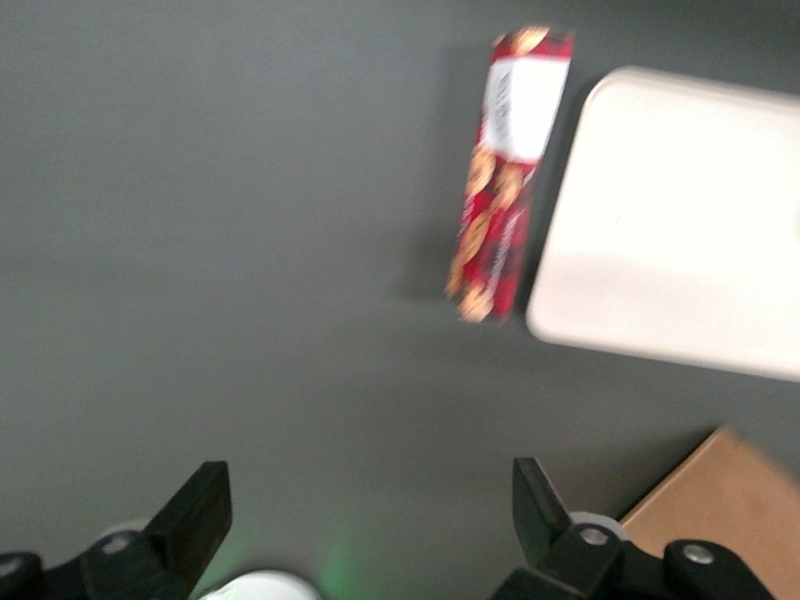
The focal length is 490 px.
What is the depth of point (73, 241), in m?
0.499
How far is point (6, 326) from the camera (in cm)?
53.5
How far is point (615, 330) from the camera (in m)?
0.527
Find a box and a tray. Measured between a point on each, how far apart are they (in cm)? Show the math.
Box: at (731, 513), depth ≈ 49.4 cm
Tray: at (675, 211), depth ≈ 48.3 cm
Gap in the image plane ≈ 31.4 cm
Depth gap = 49.4 - 48.3 = 1.1 cm
Distance = √(gap in the image plane² + depth gap²) = √(31.4² + 1.1²) = 31.4 cm
